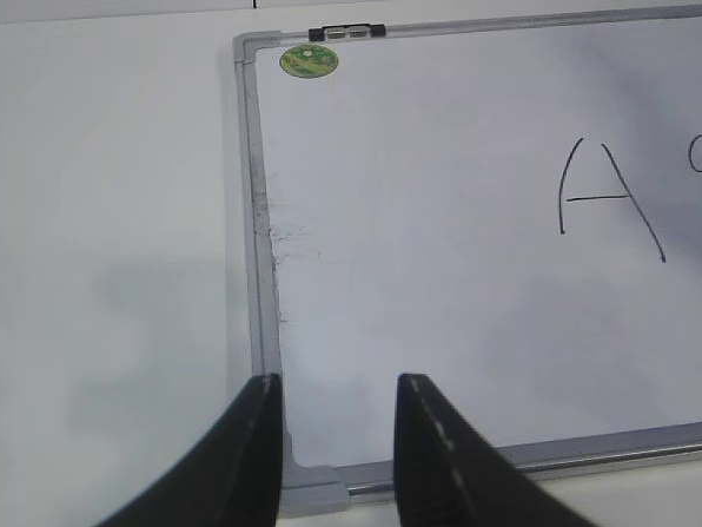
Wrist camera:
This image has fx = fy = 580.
[INFO] up-down alignment to the sticker at [310, 63], tool frame: up by 57 millimeters
[INFO] sideways offset of the sticker at [310, 63] from fingertips: left by 21 millimeters
[INFO] axial distance tip to the sticker at [310, 63]: 439 millimeters
